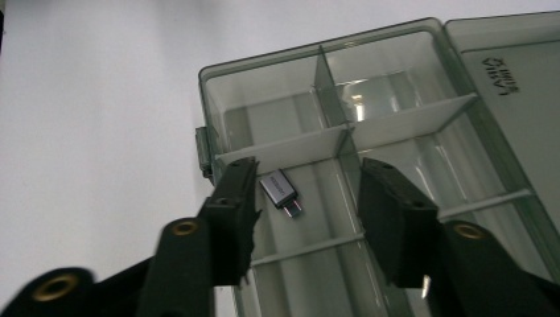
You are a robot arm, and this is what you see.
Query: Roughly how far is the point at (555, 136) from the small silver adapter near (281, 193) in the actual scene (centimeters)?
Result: About 15.6 centimeters.
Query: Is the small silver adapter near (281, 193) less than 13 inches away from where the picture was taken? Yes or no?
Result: Yes.
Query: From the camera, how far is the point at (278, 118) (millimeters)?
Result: About 182 millimeters.
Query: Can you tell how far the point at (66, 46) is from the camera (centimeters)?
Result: About 21.0 centimeters.
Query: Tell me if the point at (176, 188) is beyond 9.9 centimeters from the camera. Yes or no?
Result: Yes.
